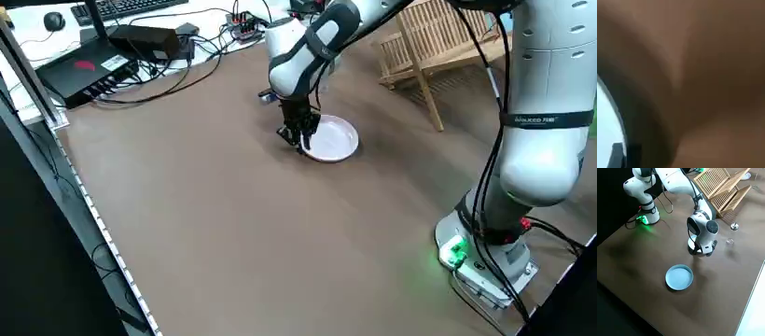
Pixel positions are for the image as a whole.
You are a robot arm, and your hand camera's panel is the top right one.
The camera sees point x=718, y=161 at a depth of 0.179 m.
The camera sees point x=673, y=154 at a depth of 0.176 m.
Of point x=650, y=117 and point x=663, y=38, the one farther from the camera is point x=650, y=117.
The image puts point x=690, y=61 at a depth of 0.143 m.
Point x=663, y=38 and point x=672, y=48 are 0.007 m apart.
